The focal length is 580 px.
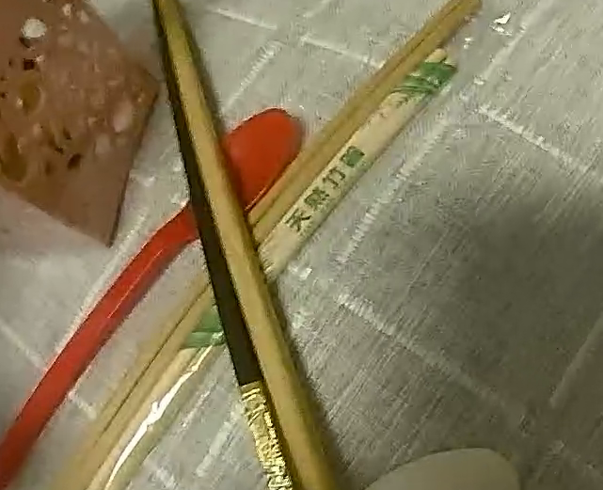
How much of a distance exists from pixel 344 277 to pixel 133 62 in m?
0.112

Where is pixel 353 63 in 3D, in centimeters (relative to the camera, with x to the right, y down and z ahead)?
(1.6, -6.3, 19.1)

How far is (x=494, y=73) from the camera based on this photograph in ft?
0.573

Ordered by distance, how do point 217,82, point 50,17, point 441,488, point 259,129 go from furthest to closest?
1. point 217,82
2. point 259,129
3. point 50,17
4. point 441,488

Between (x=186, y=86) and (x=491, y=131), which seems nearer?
(x=491, y=131)

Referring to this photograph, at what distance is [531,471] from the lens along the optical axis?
0.131 metres

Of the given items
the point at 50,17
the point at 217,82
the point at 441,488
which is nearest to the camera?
the point at 441,488

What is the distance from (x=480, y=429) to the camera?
0.455 feet

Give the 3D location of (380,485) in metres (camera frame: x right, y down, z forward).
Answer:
(0.020, 0.060, 0.135)

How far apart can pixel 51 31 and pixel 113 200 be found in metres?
0.065

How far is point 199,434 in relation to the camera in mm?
161

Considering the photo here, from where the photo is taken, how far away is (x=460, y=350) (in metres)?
0.147

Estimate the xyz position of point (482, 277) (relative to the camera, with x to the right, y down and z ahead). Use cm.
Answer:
(4.9, 0.8, 15.3)

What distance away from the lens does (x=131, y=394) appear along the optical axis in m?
0.171

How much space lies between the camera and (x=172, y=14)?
0.220 m

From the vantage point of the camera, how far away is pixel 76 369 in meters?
0.179

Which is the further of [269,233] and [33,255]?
[33,255]

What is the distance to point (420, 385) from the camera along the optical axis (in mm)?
147

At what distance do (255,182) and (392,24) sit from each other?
0.248 ft

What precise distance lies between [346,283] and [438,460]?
0.055 m

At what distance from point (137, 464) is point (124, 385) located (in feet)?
0.082

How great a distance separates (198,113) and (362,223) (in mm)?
69

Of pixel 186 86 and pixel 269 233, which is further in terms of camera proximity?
pixel 186 86
